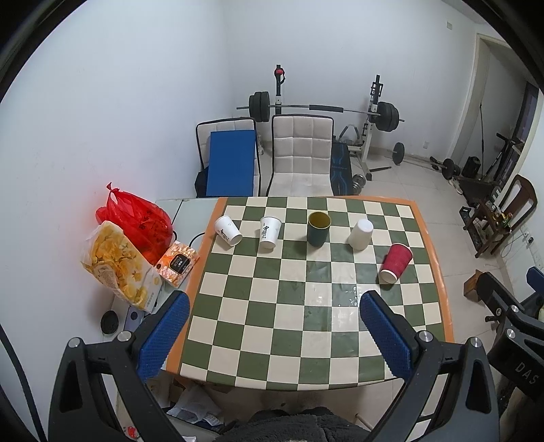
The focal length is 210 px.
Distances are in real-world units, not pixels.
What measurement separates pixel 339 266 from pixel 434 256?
0.407 m

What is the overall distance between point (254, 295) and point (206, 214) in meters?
0.396

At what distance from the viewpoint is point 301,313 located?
549 mm

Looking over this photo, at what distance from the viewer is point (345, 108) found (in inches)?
78.32

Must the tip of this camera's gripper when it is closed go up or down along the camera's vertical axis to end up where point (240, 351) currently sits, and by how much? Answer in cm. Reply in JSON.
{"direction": "down", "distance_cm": 28.7}

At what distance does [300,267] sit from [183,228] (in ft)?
1.543

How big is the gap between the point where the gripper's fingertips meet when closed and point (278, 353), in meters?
0.452

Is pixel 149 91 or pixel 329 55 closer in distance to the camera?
pixel 149 91

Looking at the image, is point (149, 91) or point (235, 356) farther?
point (149, 91)

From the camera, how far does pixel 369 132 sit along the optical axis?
1.932 metres

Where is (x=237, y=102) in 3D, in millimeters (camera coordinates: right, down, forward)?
(-404, -1444, 2002)

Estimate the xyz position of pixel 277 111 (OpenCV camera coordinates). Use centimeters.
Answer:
(3.8, -118.8, 183.0)

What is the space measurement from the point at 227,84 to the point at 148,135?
1366 millimetres

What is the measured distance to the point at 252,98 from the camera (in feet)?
5.476

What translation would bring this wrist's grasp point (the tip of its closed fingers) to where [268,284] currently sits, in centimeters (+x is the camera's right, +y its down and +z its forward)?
(-1.7, 12.6, 48.1)

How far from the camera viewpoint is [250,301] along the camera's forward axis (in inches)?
22.80

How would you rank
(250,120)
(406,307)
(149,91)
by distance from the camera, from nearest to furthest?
1. (406,307)
2. (149,91)
3. (250,120)

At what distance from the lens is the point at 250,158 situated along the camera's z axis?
122.1 cm

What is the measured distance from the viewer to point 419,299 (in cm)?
53.5

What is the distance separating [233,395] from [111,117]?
56.82 inches

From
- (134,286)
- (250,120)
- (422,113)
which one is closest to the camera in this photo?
(134,286)

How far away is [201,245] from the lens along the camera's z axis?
2.325ft

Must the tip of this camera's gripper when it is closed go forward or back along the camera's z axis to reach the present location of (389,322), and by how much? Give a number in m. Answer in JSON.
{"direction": "back", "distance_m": 0.050}

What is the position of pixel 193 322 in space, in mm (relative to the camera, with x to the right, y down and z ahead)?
(-234, 266, 537)

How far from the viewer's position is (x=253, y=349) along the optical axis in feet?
1.606

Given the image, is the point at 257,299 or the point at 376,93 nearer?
the point at 257,299

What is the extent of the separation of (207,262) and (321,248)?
38.1 cm
